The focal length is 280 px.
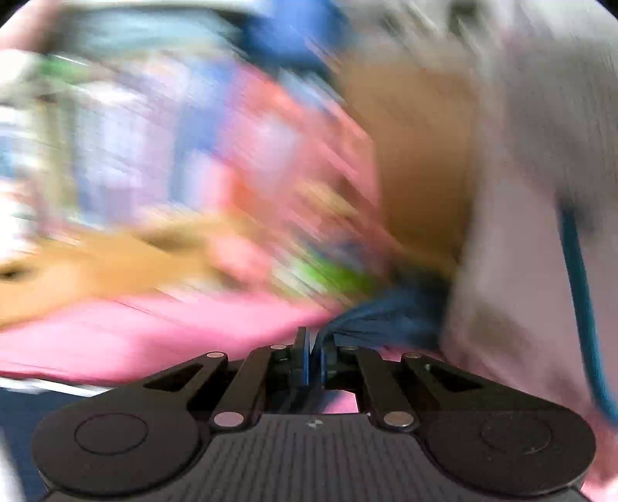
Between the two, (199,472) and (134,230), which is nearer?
(199,472)

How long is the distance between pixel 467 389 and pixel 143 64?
47.5 centimetres

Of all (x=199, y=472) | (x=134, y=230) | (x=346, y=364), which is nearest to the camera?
(x=199, y=472)

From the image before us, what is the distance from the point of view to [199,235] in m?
0.384

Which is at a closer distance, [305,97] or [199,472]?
[199,472]

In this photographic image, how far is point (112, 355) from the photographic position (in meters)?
0.256

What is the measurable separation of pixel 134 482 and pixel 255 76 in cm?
45.0

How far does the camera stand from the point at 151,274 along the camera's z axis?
0.336 meters

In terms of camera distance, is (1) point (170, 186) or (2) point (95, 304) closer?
(2) point (95, 304)

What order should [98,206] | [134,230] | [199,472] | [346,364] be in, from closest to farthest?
[199,472]
[346,364]
[98,206]
[134,230]

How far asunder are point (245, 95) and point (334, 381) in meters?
0.402

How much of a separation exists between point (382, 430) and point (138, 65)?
46.6 cm

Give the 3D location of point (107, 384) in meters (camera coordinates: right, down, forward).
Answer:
(-0.212, 0.121, 0.221)

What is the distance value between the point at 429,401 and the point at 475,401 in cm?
1.2

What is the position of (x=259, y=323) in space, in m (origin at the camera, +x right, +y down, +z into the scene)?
(-0.060, 0.062, 0.304)

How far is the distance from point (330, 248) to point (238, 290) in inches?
4.68

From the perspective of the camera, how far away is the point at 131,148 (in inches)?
11.38

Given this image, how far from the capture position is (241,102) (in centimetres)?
35.9

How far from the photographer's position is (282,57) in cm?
33.6

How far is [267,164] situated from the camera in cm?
34.5

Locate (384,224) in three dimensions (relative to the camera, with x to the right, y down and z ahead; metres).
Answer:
(0.091, -0.054, 0.366)

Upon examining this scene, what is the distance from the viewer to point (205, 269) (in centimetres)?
38.0

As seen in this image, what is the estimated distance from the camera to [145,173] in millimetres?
318
